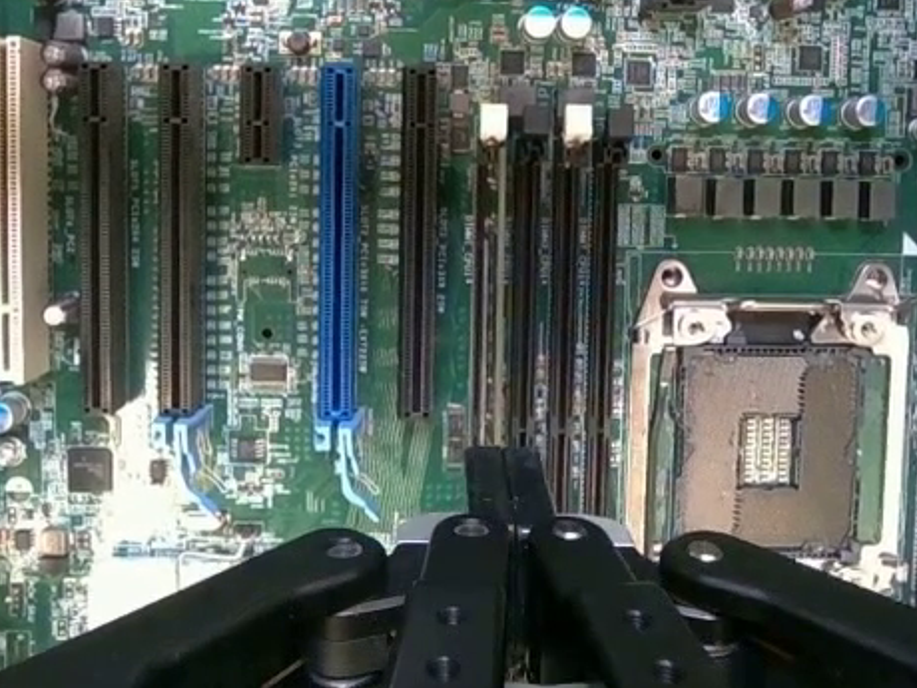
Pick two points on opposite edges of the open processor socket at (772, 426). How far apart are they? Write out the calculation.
Real size ~ 7.7 cm
Edge pixels: (629, 425), (906, 428)
Apparent size = sqrt((906 - 629)**2 + (428 - 425)**2) = 277 px
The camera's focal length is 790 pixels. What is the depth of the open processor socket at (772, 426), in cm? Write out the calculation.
Depth = focal length * real size / apparent size = 790 * 7.7 / 277 = 22.0 cm
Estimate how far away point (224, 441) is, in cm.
21.0
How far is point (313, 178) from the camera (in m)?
0.207
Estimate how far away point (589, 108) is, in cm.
18.9
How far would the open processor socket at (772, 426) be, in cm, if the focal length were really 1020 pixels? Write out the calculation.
Depth = focal length * real size / apparent size = 1020 * 7.7 / 277 = 28.4 cm
